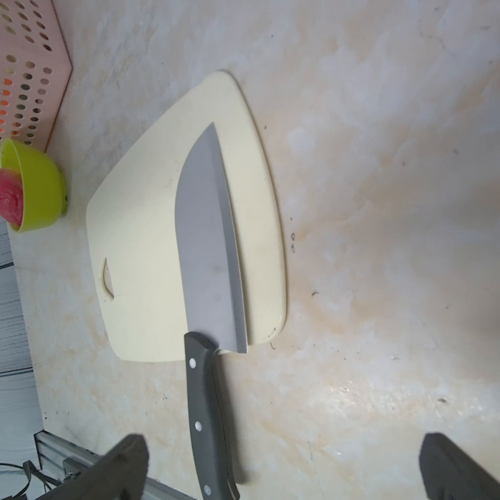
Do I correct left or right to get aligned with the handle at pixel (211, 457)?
left

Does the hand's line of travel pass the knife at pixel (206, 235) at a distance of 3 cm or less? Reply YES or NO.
NO

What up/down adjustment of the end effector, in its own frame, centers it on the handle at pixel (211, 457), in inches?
5.1 in down

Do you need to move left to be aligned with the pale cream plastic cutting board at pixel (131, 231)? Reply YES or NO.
YES

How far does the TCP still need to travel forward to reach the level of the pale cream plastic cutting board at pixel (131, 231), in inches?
about 8.6 in

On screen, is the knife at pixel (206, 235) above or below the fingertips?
above

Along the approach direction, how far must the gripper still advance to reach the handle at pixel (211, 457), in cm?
about 7.1 cm

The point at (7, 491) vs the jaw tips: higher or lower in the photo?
lower

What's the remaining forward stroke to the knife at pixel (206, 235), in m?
about 0.145 m

